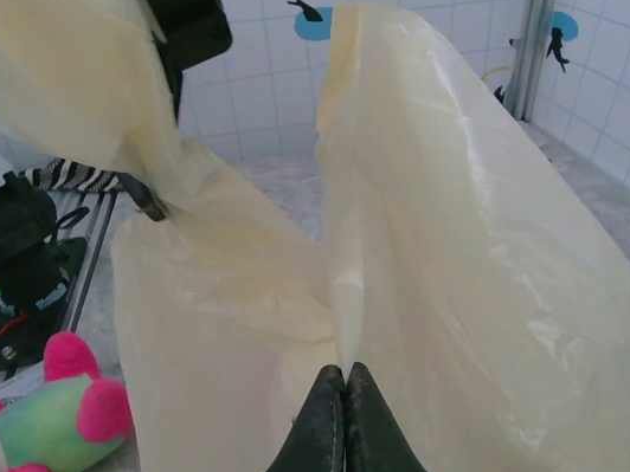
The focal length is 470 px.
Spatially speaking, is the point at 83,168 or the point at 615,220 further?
the point at 83,168

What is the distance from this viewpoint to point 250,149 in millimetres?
822

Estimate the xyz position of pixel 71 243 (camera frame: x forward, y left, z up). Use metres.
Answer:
(0.611, 0.315, -0.009)

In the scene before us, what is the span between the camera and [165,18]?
0.171 m

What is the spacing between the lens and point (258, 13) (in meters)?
0.692

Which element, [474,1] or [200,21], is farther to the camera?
[474,1]

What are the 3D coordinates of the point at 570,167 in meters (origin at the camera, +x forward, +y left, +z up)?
(0.683, -0.388, 0.105)

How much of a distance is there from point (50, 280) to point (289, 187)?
33.1cm

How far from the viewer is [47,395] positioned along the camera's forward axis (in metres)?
0.362

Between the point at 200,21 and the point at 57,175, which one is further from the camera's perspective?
the point at 57,175

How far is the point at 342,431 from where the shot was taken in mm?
72

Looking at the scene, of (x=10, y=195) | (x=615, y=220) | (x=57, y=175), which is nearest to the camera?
(x=10, y=195)

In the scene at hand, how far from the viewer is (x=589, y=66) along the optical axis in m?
0.687

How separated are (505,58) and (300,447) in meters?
0.897

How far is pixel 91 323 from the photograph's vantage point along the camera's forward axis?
0.504 meters

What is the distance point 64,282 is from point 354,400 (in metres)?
0.546

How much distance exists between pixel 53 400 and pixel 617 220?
2.095 feet

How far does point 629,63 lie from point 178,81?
2.231ft

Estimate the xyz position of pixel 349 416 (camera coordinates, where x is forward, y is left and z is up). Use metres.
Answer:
(0.073, -0.006, -0.028)

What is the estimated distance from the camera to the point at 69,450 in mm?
338

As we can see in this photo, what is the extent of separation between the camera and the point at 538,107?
0.830 meters

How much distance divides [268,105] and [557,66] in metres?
0.497

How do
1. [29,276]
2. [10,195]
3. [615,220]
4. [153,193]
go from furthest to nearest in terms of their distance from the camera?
1. [615,220]
2. [29,276]
3. [10,195]
4. [153,193]
